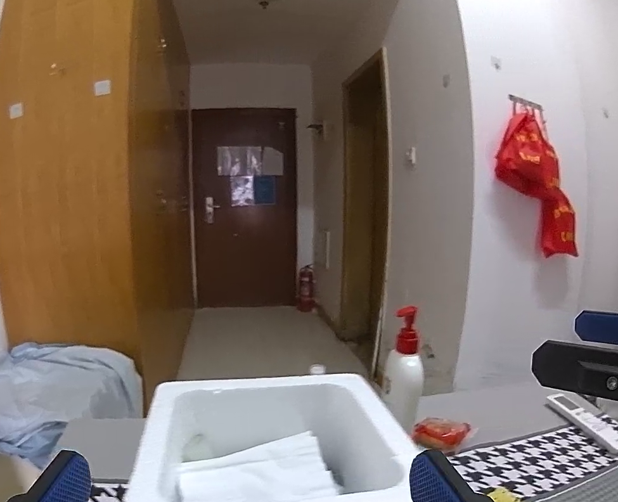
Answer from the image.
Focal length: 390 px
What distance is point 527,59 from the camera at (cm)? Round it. 142 centimetres or so.
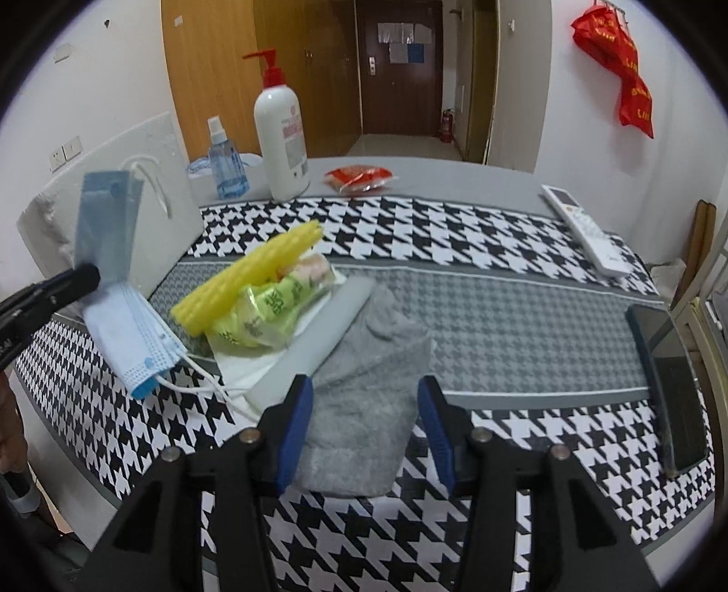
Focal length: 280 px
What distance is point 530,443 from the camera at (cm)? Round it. 13 centimetres or so.
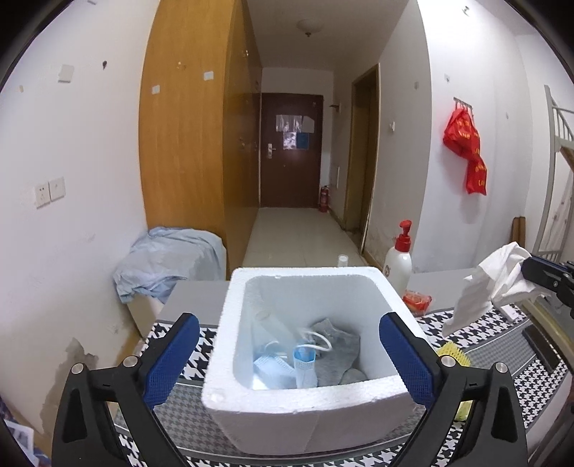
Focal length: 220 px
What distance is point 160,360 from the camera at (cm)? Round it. 7 centimetres or so.
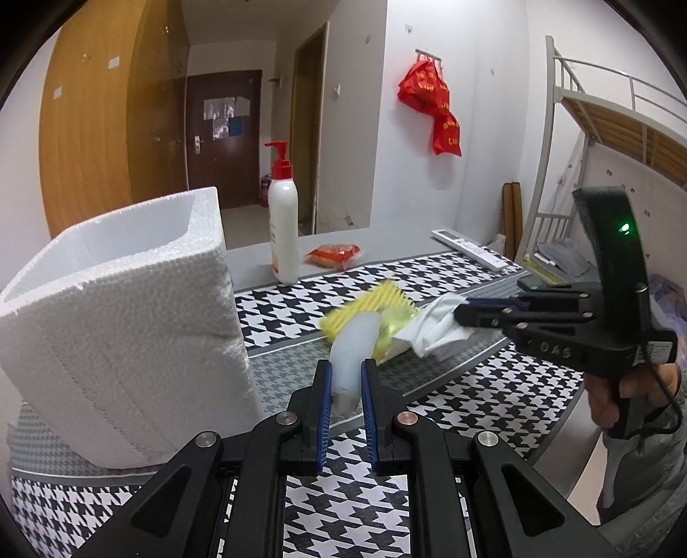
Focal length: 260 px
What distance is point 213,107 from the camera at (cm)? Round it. 248 centimetres or so.
